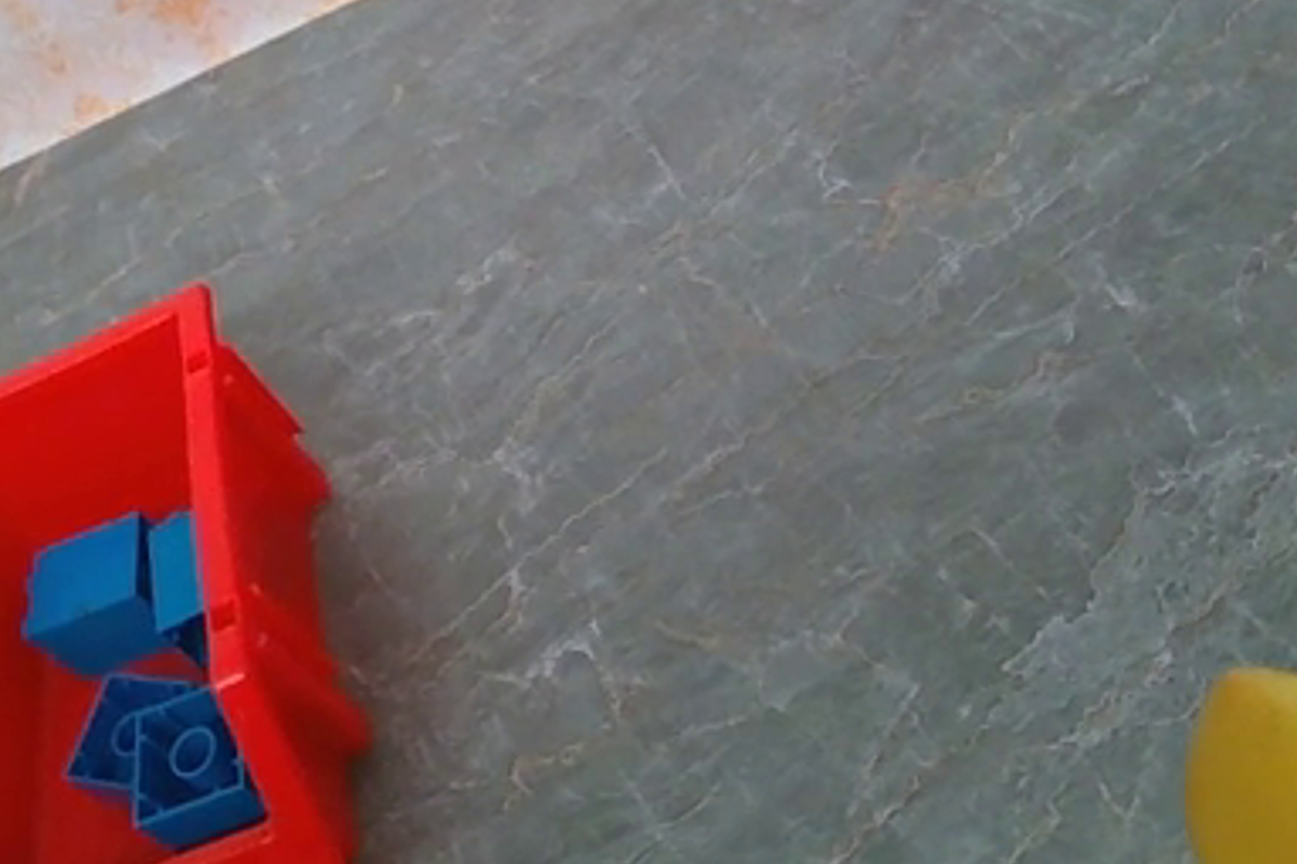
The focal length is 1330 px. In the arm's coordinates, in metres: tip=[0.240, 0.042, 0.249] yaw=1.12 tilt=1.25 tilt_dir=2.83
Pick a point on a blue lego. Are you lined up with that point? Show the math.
Blue lego: pixel (89, 604)
Going straight down, the gripper lands: below the image
Offset right in the image ≈ -0.228 m
Offset up in the image ≈ 0.159 m
Image right, in the arm's axes = (cos(yaw), sin(yaw)) = (cos(1.12), sin(1.12)) = (0.436, 0.900)
Image up, in the arm's axes = (-sin(yaw), cos(yaw)) = (-0.900, 0.436)
Move = offset right × image right + offset up × image up = -0.228 × (0.436, 0.900) + 0.159 × (-0.900, 0.436) = (-0.243, -0.136) m
Target = tip + move = (0.240, 0.042) + (-0.243, -0.136) = (-0.003, -0.094) m
Distance to move = √((-0.243)² + (-0.136)²) = 0.278 m
Lined up (within 0.02 m)? 0.278 ≥ 0.02, so no
